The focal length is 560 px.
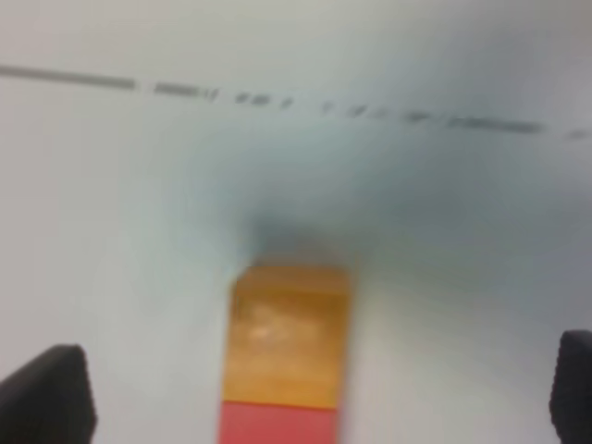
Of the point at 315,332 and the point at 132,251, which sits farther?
the point at 132,251

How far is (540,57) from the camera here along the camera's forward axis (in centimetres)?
20.3

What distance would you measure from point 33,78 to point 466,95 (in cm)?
17.0

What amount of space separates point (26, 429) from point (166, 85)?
15.6cm

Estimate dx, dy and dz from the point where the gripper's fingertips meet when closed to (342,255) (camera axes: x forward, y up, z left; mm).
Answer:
(103, 17, -15)

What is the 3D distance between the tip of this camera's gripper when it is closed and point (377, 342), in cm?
11.0

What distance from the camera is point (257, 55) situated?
0.715 ft

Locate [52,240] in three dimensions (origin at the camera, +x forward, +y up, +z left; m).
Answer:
(0.235, -0.007, 0.102)

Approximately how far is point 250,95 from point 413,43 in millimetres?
64

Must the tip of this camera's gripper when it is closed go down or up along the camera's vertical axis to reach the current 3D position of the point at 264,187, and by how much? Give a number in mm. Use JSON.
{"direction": "up", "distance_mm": 44}

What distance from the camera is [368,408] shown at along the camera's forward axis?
22.7 centimetres

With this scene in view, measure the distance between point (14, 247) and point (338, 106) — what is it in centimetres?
14.6

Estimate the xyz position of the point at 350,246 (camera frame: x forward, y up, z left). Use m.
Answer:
(0.223, -0.009, -0.021)

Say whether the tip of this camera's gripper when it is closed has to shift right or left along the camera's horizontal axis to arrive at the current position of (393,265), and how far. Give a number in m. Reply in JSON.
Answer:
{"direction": "right", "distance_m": 0.035}

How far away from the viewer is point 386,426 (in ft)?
0.741

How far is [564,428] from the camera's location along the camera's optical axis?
115 millimetres

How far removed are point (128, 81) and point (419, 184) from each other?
0.122m

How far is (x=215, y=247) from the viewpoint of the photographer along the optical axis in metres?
0.229

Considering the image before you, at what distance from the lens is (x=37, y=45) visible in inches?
8.99

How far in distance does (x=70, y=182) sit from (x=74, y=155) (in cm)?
1.1

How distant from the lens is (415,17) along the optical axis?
21.0 cm

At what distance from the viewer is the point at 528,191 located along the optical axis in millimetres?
212

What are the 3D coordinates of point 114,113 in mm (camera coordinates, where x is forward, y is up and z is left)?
(227, 44, 74)
